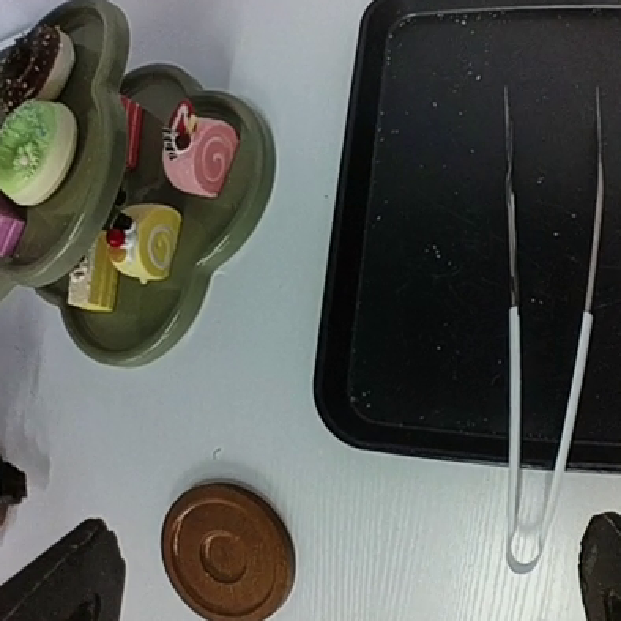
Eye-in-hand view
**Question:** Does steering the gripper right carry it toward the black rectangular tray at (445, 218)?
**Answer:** yes

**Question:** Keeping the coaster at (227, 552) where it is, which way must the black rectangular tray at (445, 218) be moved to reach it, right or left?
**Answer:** left

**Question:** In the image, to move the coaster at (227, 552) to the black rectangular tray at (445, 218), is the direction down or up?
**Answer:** up

